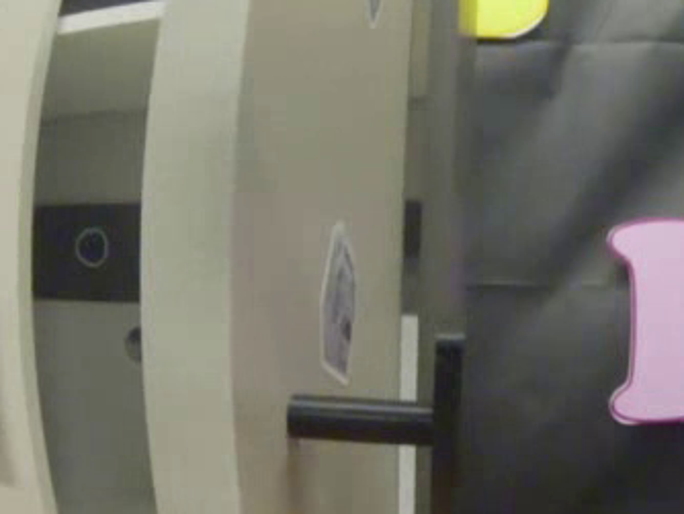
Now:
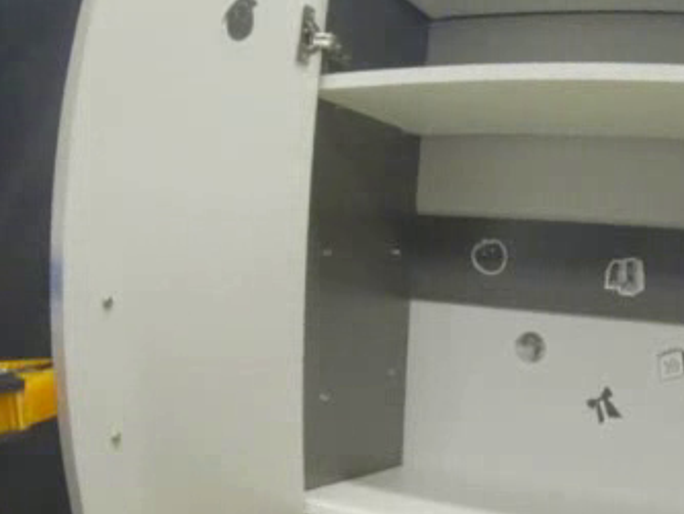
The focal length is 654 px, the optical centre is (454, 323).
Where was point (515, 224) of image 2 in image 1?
[116, 209]
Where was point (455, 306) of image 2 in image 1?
[66, 306]
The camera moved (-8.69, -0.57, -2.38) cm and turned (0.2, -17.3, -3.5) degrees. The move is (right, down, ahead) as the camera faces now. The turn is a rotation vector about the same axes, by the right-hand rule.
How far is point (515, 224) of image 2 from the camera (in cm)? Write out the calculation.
In image 1: (116, 209)
Lens distortion: too large to triangulate
Depth ≈ 29.8 cm
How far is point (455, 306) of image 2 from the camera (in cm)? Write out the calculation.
In image 1: (66, 306)
Lens distortion: too large to triangulate
Depth ≈ 31.3 cm
